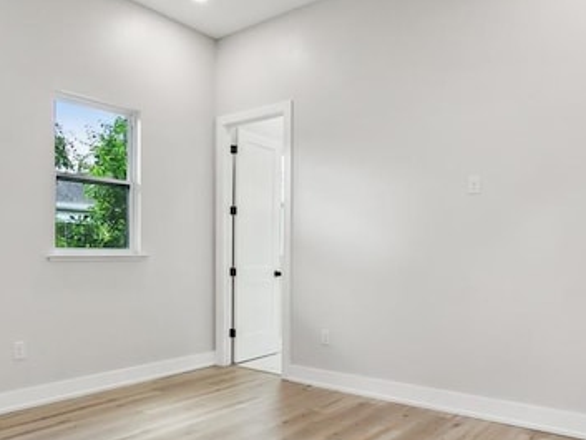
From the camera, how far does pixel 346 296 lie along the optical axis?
164 inches

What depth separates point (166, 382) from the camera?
4.23 m

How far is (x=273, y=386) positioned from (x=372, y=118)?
2287mm

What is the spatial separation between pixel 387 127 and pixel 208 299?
232cm

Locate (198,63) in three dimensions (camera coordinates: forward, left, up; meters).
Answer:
(4.97, 0.91, 1.48)

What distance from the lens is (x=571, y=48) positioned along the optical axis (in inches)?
130

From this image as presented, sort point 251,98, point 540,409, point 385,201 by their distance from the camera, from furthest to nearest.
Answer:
point 251,98 → point 385,201 → point 540,409

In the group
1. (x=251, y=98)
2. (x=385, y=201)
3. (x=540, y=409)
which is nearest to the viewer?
(x=540, y=409)

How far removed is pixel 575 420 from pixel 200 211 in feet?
11.0

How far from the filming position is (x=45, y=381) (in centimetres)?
361

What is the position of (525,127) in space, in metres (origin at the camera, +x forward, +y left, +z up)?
(3.45, -1.47, 0.59)

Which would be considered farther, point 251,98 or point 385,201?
point 251,98

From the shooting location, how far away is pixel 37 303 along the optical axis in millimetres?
3597

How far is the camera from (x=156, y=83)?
15.0 feet

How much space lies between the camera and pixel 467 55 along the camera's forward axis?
3.70 metres

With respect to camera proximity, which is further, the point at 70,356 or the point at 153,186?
the point at 153,186

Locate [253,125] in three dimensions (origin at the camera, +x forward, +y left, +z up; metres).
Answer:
(5.29, 0.42, 0.95)

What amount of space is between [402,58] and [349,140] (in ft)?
2.33

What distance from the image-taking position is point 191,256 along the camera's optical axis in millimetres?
4818

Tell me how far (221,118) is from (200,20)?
88 centimetres

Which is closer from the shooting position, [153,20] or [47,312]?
[47,312]

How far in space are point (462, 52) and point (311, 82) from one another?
4.14ft

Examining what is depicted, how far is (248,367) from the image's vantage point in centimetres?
487
